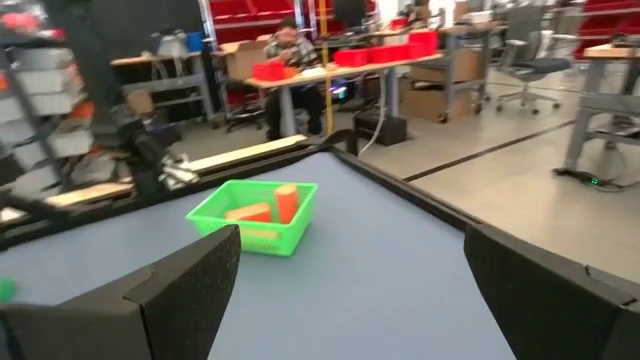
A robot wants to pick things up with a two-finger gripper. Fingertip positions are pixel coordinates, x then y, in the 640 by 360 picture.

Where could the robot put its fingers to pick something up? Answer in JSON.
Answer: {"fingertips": [[269, 208], [314, 226]]}

